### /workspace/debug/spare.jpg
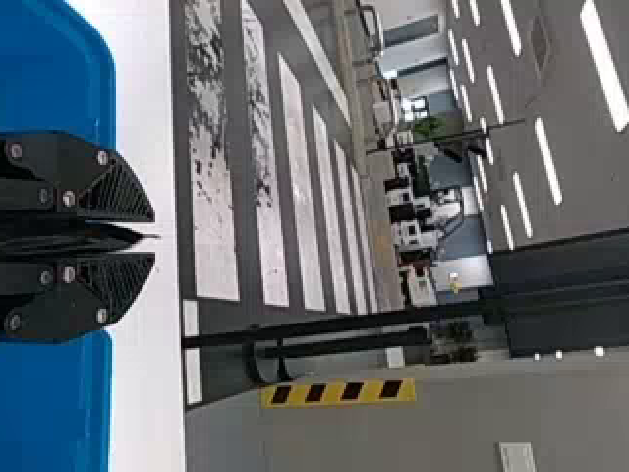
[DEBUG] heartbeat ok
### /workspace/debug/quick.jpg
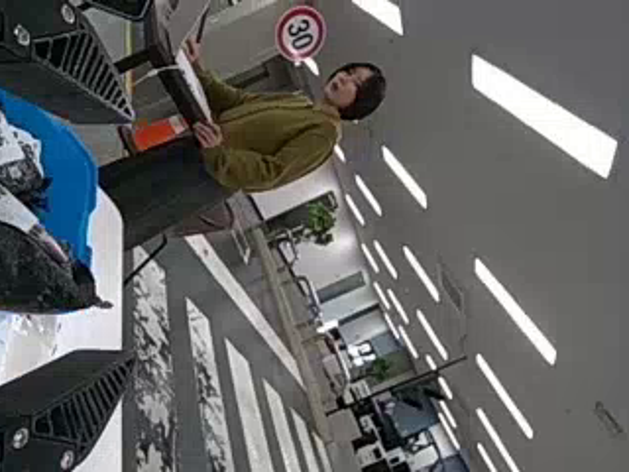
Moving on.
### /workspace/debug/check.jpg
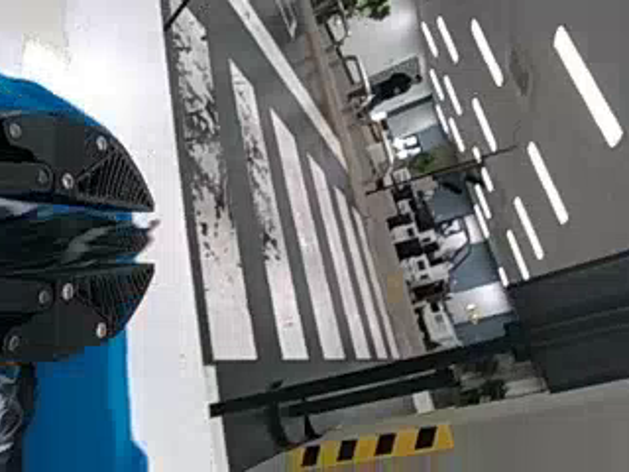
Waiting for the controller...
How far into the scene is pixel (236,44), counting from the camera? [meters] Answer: approximately 3.52 m
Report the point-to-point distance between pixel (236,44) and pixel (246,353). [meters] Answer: approximately 2.64 m
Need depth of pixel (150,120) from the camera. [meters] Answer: approximately 0.49 m
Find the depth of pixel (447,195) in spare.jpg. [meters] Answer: approximately 10.56 m
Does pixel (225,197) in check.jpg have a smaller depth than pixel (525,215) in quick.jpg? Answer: yep
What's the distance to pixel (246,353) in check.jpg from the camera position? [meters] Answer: approximately 2.08 m
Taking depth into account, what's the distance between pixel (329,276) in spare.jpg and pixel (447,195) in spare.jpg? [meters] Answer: approximately 7.31 m
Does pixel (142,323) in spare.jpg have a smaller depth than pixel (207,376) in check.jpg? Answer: yep
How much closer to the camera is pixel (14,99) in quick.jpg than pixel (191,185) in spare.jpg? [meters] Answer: 1.38 m
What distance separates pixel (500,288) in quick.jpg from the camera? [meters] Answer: approximately 4.58 m
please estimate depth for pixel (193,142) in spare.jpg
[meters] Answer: approximately 2.04 m
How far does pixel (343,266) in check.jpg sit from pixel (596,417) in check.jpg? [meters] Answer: approximately 2.99 m
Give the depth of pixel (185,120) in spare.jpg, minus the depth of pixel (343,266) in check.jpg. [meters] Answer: -2.61 m
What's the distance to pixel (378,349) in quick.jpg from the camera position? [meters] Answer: approximately 8.58 m
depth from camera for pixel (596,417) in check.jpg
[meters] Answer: approximately 1.77 m
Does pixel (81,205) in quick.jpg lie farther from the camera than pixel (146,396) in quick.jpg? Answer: nope
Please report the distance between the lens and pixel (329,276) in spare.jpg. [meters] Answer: approximately 4.06 m
